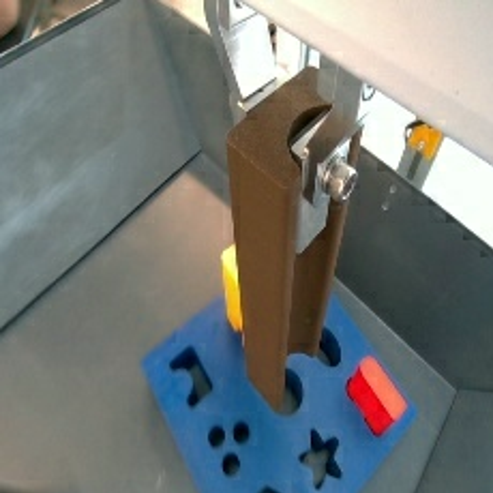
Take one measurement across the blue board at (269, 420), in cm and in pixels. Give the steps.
True span ≈ 23.2 cm
Endpoints: (191, 474), (373, 350)
Apparent span = √((373 - 191)² + (474 - 350)²) = 220 px
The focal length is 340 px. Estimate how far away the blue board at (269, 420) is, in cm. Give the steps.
Depth = focal length · true span / apparent span = 340 · 23.2 / 220 = 35.9 cm
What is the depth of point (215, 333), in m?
0.404
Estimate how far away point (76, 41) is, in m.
0.478
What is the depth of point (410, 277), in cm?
42.5
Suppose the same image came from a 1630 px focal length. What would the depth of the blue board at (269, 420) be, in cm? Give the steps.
Depth = focal length · true span / apparent span = 1630 · 23.2 / 220 = 171.9 cm
